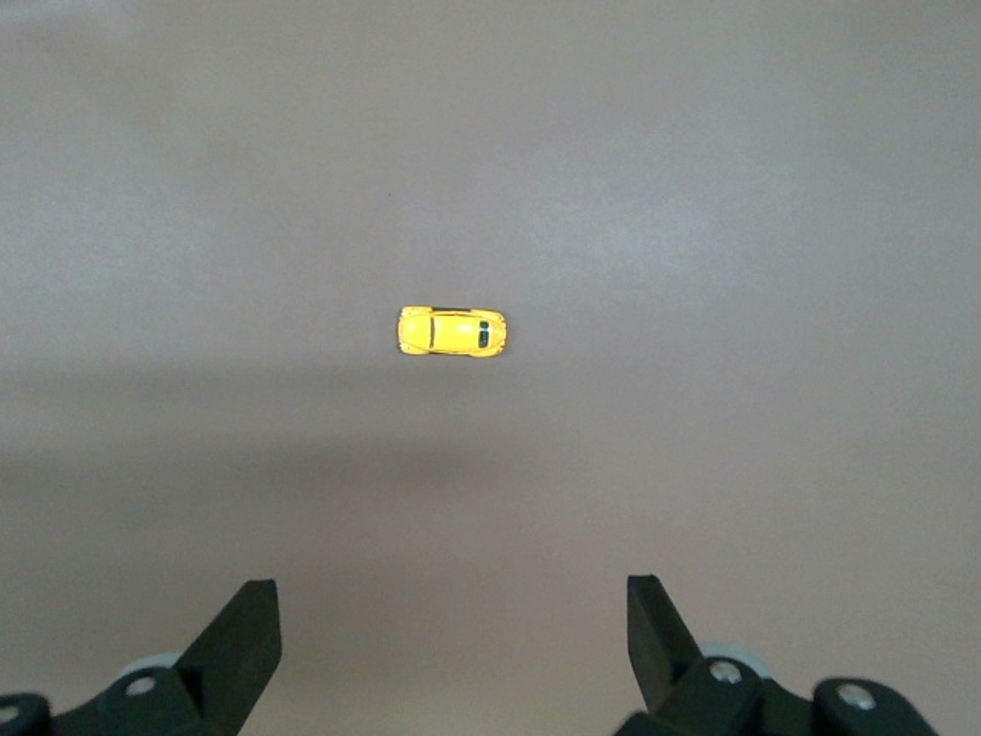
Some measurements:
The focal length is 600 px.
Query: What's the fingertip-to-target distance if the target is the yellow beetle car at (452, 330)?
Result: ~41.2 centimetres
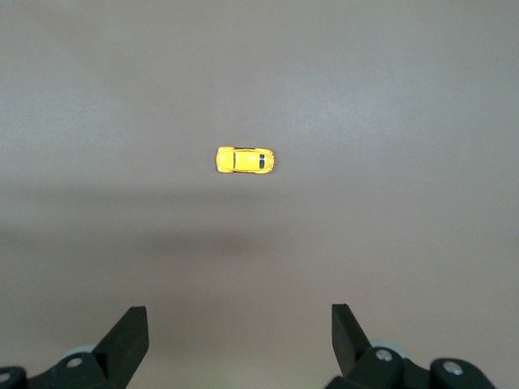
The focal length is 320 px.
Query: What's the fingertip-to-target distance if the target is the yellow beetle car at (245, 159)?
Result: ~41.2 centimetres
